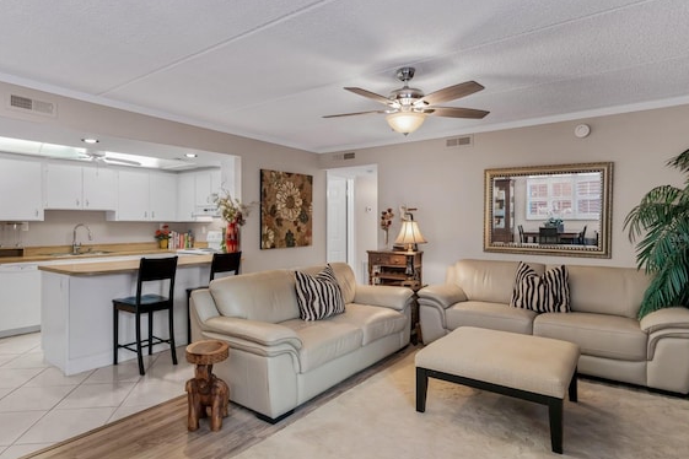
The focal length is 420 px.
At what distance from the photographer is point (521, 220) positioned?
481 cm

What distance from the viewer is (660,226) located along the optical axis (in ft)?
11.8

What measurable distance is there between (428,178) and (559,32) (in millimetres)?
2911

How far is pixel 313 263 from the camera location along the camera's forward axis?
6335 mm

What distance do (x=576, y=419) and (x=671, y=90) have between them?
2888 mm

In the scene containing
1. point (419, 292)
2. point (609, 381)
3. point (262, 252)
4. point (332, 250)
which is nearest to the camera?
point (609, 381)

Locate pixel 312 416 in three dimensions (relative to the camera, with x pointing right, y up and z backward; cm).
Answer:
(-23, -130, -287)

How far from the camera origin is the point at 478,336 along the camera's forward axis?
10.8ft

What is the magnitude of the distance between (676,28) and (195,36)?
2843mm

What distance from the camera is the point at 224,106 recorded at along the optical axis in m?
4.06

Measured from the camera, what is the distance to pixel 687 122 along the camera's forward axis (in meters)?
3.96

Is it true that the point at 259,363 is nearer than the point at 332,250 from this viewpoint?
Yes

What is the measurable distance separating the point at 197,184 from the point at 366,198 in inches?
117

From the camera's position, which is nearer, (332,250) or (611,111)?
(611,111)

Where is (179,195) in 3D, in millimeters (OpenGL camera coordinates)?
(-2823, 576, -7036)

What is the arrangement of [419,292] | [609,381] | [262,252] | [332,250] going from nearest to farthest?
[609,381] → [419,292] → [262,252] → [332,250]

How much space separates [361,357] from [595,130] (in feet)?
10.8

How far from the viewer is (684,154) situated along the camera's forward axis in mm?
3834

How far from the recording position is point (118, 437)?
2527mm

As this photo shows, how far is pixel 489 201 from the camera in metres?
4.97

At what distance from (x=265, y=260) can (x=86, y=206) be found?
9.03 feet

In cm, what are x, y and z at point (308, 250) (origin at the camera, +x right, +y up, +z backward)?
(-54, -32, -624)

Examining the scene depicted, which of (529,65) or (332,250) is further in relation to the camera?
(332,250)
